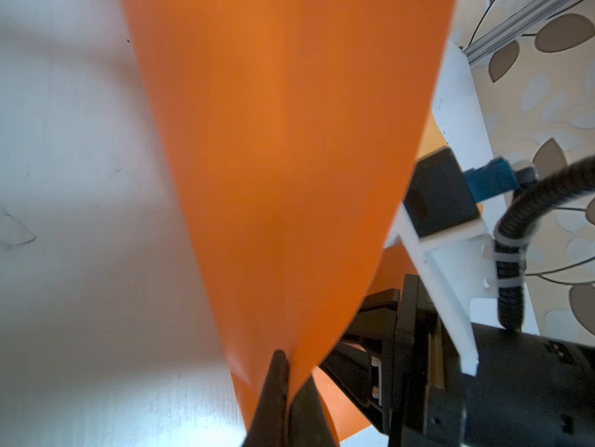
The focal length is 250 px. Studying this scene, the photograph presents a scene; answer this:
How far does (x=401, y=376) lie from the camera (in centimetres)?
12.1

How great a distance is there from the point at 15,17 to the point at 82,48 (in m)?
0.03

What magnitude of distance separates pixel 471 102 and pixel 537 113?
156mm

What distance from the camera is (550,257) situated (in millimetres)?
569

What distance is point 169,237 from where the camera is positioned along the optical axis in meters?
0.15

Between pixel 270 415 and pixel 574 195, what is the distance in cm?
10.6

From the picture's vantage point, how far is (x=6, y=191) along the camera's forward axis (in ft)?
0.38

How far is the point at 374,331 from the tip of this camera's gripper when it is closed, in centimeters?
5.7

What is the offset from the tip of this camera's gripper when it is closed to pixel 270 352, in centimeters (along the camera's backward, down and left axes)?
(-1.9, 0.4, 0.9)

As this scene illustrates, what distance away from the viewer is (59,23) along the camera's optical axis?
5.62 inches

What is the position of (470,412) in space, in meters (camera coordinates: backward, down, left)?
(-0.109, 0.076, -0.074)

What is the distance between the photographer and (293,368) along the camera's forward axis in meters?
0.08

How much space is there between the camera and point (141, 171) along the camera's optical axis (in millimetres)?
152

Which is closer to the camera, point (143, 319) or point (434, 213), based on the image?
point (434, 213)

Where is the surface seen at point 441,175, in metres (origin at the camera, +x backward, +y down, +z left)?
(-0.105, -0.018, -0.059)

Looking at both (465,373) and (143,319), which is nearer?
(465,373)

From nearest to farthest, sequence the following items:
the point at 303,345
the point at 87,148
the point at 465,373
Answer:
the point at 303,345
the point at 465,373
the point at 87,148

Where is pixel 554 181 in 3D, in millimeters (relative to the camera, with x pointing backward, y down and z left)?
(-80, -12, -80)

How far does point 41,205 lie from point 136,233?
0.04m

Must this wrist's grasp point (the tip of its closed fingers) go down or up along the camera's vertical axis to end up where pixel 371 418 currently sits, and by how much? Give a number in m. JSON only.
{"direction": "down", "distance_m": 0.055}

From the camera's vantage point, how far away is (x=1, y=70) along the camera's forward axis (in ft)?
0.41

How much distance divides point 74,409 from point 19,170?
11.3 centimetres

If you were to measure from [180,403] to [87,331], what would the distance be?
0.06 meters

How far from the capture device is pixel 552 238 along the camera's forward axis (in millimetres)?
567

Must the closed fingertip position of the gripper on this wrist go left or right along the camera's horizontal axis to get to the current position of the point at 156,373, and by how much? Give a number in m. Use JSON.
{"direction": "left", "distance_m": 0.076}

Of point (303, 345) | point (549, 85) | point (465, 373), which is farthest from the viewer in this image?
point (549, 85)
